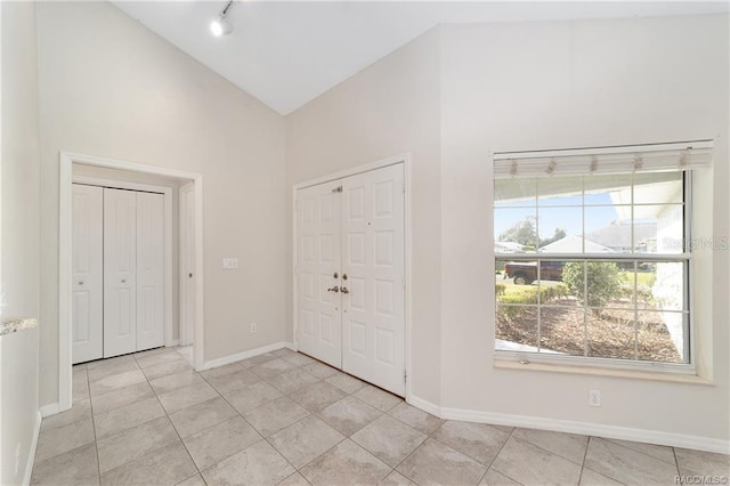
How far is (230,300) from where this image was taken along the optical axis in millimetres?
3322

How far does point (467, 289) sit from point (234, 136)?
3048 mm

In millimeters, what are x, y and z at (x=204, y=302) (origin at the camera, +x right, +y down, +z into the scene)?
(-1745, 652, 3117)

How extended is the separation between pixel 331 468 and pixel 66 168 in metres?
3.08

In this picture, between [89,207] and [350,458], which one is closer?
[350,458]

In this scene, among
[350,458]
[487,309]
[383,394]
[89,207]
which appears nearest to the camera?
[350,458]

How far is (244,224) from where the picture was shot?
3.45 metres

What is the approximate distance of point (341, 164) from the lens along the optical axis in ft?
9.96

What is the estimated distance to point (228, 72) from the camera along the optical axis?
10.5ft

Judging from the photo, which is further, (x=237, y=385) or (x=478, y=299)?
(x=237, y=385)

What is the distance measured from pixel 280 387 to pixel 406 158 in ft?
7.89

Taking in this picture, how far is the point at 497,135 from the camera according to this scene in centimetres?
213

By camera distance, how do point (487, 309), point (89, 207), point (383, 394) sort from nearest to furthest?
point (487, 309) → point (383, 394) → point (89, 207)

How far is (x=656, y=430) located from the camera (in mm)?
1907

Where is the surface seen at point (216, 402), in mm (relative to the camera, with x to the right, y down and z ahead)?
(-1284, 1372, 2469)

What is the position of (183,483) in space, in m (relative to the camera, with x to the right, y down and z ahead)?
(-1.03, 1.36, 1.62)

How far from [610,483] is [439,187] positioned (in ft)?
6.70

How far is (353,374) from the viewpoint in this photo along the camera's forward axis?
2.92m

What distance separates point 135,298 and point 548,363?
14.7ft

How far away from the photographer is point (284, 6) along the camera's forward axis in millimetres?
2350

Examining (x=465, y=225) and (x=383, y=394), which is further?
(x=383, y=394)

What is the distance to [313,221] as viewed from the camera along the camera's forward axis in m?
3.40

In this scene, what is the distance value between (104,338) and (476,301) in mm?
4133
